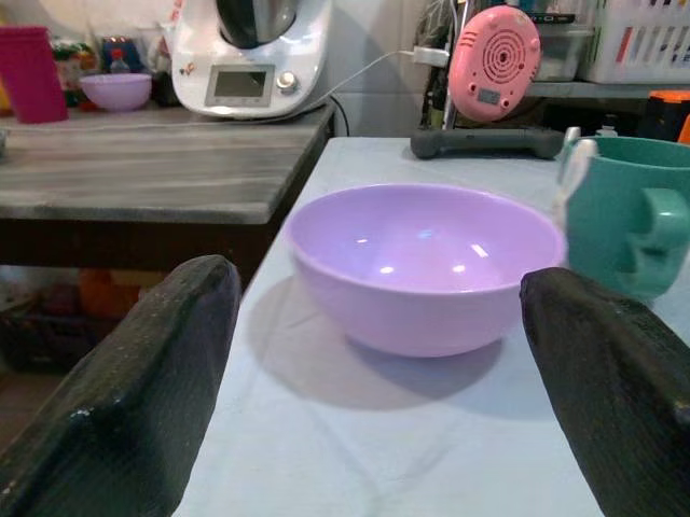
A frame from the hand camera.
> Given the spot at pixel x=437, y=225 and the spot at pixel x=460, y=28, return the one closer to the camera.
the spot at pixel x=437, y=225
> Which of these is closer to the viewer: the spot at pixel x=383, y=441 or the spot at pixel x=42, y=215?
the spot at pixel x=383, y=441
> Give me the range from the camera to the spot at pixel x=621, y=350. [meters]
0.065 m
> Ranking the spot at pixel x=432, y=393 and the spot at pixel x=582, y=439 by distance from the camera, which comes out farther?
the spot at pixel x=432, y=393
